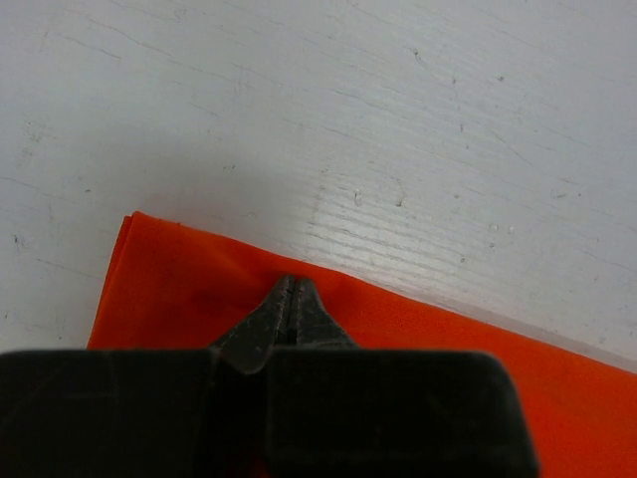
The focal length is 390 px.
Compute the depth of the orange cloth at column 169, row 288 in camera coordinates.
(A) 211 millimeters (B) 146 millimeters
(B) 146 millimeters
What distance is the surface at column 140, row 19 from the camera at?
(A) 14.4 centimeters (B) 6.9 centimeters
(A) 14.4 centimeters
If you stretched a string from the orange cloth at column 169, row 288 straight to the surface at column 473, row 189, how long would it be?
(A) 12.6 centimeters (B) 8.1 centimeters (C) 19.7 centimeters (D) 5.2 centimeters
(A) 12.6 centimeters
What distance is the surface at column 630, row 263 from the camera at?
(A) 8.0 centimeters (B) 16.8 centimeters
(B) 16.8 centimeters
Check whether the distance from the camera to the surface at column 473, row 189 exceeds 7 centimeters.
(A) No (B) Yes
(B) Yes
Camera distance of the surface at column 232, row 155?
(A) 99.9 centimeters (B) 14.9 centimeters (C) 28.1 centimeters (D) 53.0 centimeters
(B) 14.9 centimeters
